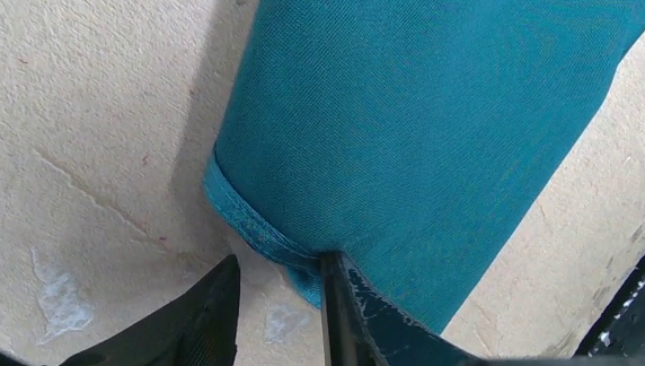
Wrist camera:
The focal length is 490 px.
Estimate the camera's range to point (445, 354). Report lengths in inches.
About 3.1 inches from the camera.
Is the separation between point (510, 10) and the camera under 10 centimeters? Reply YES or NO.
NO
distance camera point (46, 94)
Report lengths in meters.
I'd estimate 0.110 meters.
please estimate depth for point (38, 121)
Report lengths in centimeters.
The camera is 11.2 centimeters from point (38, 121).
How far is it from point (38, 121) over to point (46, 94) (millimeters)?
I'd say 7 millimeters.
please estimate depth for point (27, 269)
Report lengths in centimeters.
Its depth is about 12.4 centimeters.
